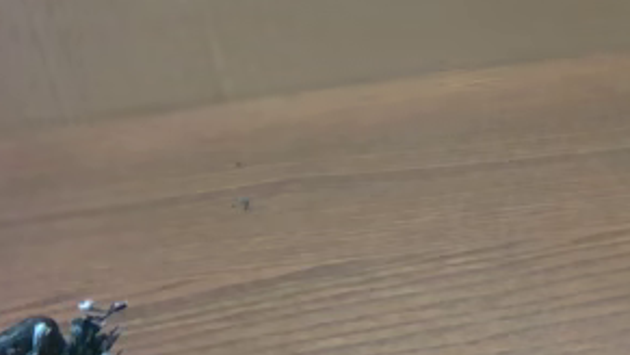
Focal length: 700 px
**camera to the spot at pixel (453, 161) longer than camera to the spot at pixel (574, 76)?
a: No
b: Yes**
a

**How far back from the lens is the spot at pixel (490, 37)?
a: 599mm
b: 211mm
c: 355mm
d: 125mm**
a

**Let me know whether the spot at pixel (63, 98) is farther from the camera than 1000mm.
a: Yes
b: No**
b

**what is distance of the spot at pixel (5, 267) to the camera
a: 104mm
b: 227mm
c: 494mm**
c

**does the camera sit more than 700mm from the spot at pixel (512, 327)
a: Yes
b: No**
b

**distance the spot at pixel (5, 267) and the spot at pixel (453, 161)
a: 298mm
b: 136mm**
a

